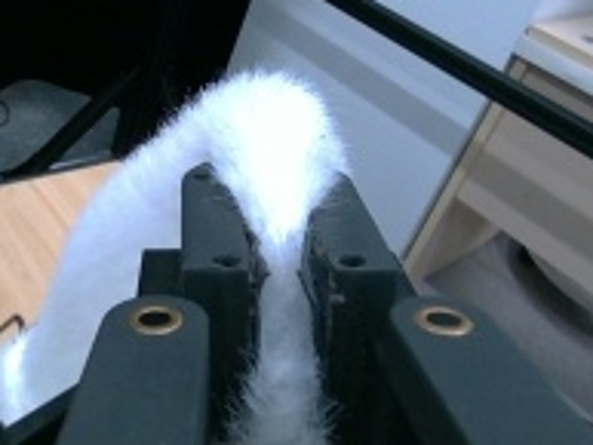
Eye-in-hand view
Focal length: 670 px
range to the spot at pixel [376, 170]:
1.66 metres
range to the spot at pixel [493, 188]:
1.52 metres
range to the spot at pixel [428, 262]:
1.77 metres
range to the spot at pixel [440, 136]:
1.53 metres
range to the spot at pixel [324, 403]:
0.09 metres
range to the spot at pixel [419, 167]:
1.59 metres
